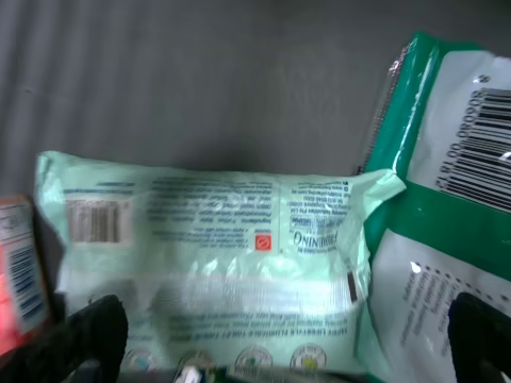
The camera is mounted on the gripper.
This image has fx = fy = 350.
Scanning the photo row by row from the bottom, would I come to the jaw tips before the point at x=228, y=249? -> yes
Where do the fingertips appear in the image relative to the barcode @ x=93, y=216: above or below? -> below
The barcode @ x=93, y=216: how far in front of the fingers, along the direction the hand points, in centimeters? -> ~3.4 cm
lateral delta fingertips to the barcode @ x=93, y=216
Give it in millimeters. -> left: 68 mm
